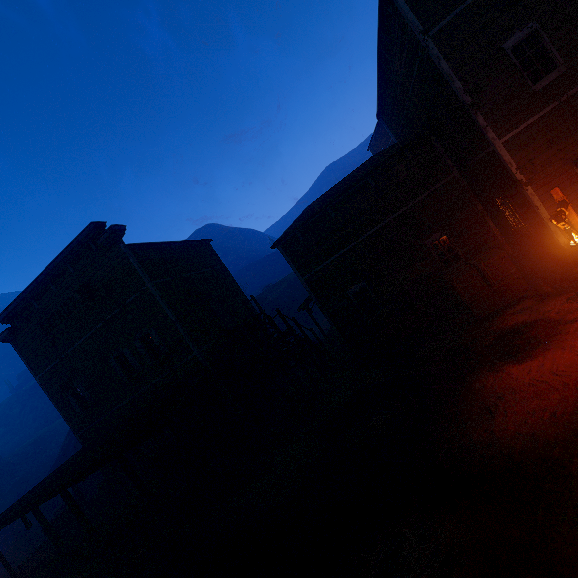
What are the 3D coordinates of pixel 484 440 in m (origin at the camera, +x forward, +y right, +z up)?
(6.71, 4.13, -3.22)

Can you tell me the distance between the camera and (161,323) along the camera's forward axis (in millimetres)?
15560

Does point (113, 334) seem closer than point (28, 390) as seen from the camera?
Yes

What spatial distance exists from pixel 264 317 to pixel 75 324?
32.8ft

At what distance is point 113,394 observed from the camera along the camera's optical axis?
17135 millimetres

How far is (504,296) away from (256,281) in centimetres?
6288

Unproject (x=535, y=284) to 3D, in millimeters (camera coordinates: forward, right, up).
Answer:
(11485, 8870, 151)

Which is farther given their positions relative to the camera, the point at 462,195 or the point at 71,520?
the point at 71,520

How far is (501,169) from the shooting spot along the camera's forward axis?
10663mm

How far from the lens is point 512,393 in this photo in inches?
293

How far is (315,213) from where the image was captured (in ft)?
47.6

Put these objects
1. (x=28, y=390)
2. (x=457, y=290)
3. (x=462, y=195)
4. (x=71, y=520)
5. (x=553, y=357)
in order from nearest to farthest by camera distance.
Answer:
(x=553, y=357)
(x=457, y=290)
(x=462, y=195)
(x=71, y=520)
(x=28, y=390)

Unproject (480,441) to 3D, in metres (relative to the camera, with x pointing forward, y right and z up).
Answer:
(6.74, 4.06, -3.25)

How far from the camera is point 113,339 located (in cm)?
1649

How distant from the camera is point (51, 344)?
1764 centimetres

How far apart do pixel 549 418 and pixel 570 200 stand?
7.31 meters

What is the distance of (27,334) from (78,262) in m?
5.85

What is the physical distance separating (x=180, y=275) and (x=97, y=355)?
5.97m

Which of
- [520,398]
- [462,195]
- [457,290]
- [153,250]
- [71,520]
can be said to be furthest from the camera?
[71,520]

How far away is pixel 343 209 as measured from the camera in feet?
47.3

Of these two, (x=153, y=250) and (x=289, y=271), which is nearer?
(x=153, y=250)

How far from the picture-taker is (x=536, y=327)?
363 inches

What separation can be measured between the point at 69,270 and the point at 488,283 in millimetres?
19183
